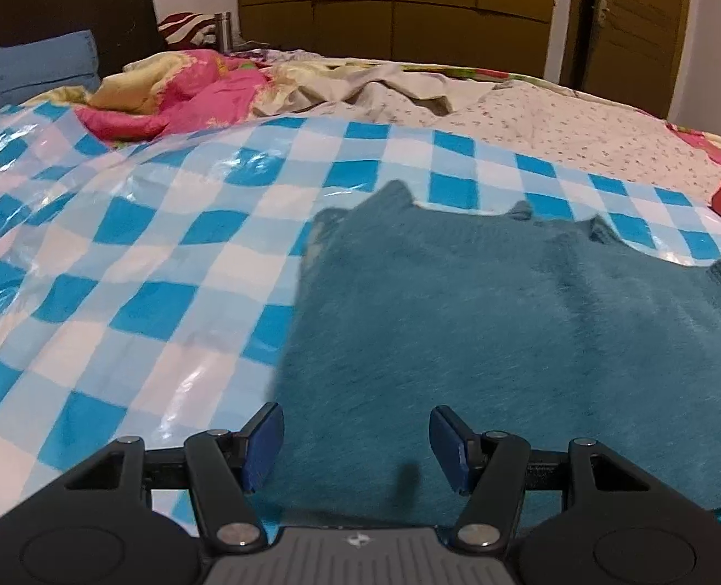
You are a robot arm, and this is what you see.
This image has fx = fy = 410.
Between the fuzzy teal sweater @ (518, 321) and the blue-and-white checked plastic sheet @ (106, 266), the greater distance from the camera belongs to the blue-and-white checked plastic sheet.
Measured from the camera, the spot at pixel (654, 213) is 0.426 meters away.
Comparing how far the spot at pixel (43, 448) and the spot at pixel (394, 3) are from the camera, the farther is the spot at pixel (394, 3).
The camera depth at the spot at pixel (270, 140) is 0.463 meters.
Measured from the camera, the closer of the spot at pixel (284, 569) and the spot at pixel (264, 276) is the spot at pixel (284, 569).
